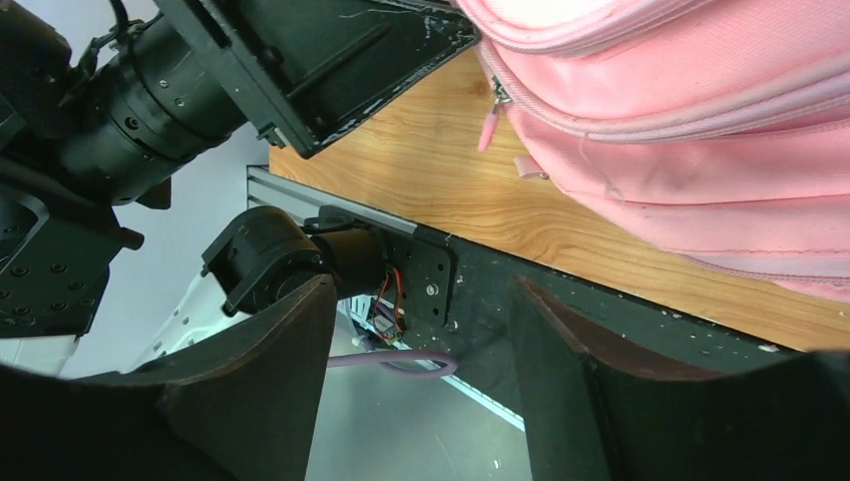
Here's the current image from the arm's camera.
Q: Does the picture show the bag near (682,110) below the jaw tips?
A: No.
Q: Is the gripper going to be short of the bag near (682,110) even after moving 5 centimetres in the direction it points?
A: No
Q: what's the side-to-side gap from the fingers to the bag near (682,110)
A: To line the gripper up with the bag near (682,110), it needs to move 7.7 centimetres to the right.
